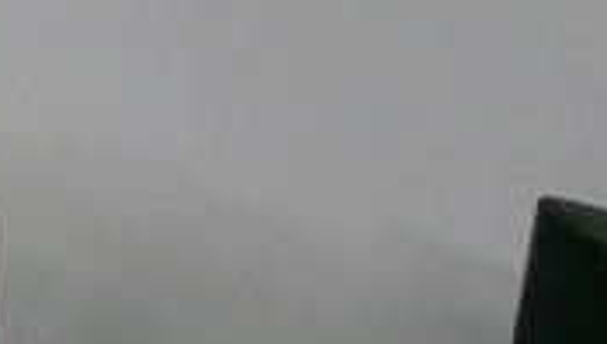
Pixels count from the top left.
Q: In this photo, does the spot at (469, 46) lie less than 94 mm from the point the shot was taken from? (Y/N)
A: N.
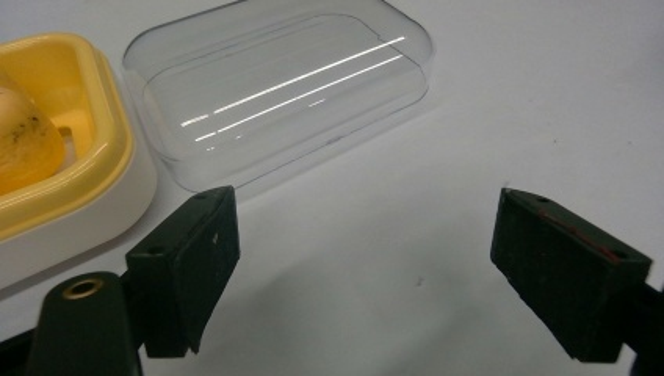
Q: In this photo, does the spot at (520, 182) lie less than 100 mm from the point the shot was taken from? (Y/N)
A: N.
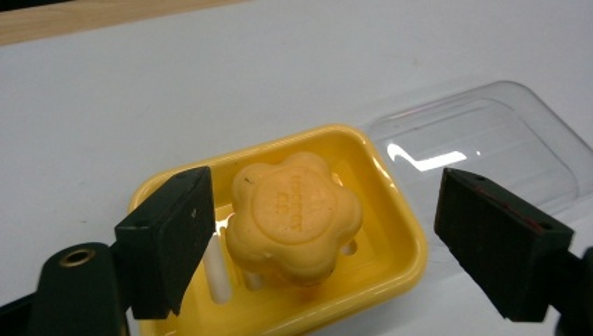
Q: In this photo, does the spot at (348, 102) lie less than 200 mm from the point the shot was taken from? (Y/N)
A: N.
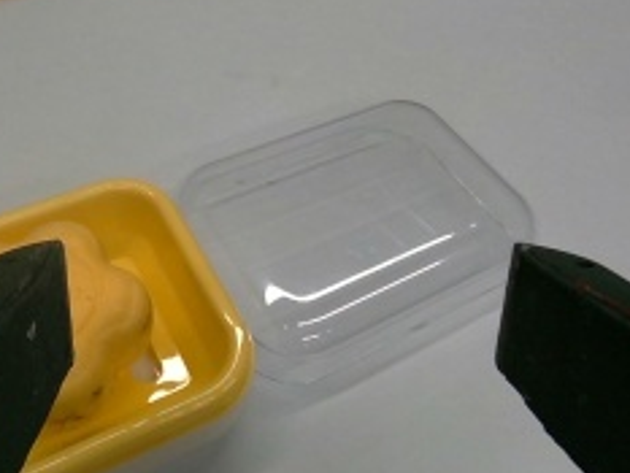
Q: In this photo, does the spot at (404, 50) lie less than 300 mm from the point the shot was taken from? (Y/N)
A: N.
